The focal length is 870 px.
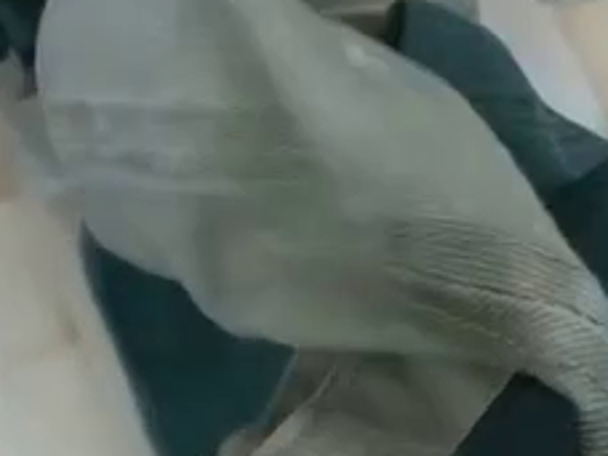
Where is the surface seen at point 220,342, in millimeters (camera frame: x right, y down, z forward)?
(-34, 50, 394)

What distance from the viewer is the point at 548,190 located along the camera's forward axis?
366 mm

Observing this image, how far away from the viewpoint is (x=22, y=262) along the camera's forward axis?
419mm

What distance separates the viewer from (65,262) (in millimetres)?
417

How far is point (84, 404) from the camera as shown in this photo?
40.2 centimetres

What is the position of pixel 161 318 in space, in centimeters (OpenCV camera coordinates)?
(-5.9, 3.9, 39.9)

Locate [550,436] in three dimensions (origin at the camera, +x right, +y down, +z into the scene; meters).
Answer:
(0.022, 0.019, 0.076)

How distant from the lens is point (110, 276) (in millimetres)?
406

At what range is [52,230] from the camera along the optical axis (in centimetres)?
42.1

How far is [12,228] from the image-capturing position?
1.386ft

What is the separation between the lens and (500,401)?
0.283ft

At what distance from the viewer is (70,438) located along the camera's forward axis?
0.40 metres
